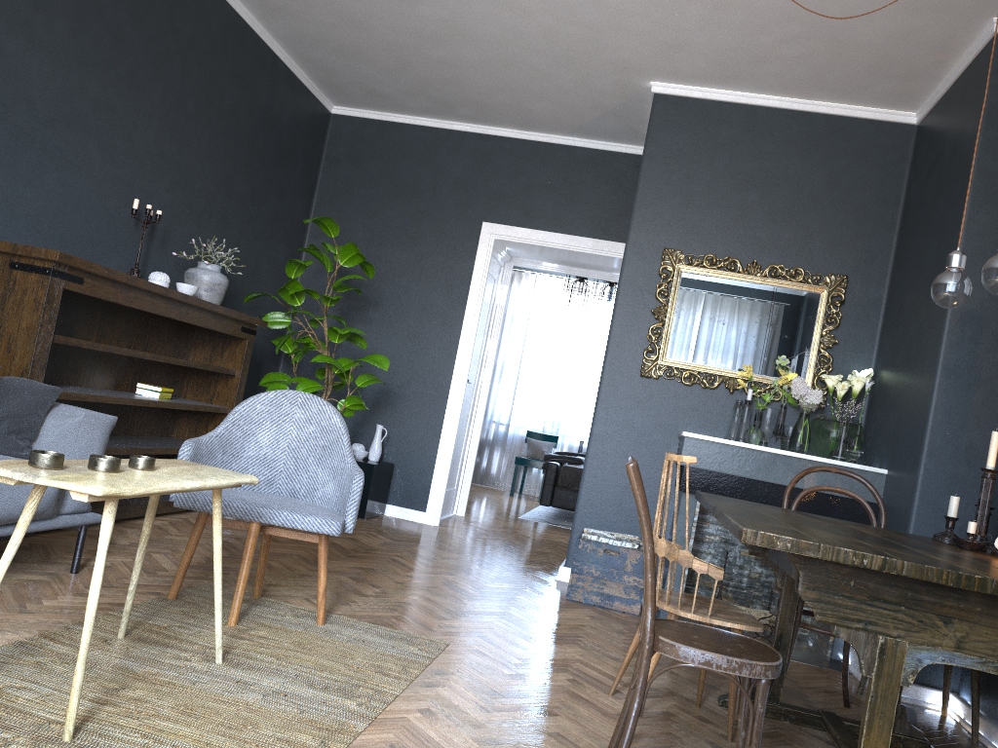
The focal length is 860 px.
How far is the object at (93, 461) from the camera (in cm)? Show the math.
Edges: (28, 458), (154, 465)
Physical size ≈ 30.7 cm
Size in pixels = √((154 - 28)² + (465 - 458)²) = 126 px
Depth = focal length · physical size / size in pixels = 860 · 30.7 / 126 = 209.5 cm
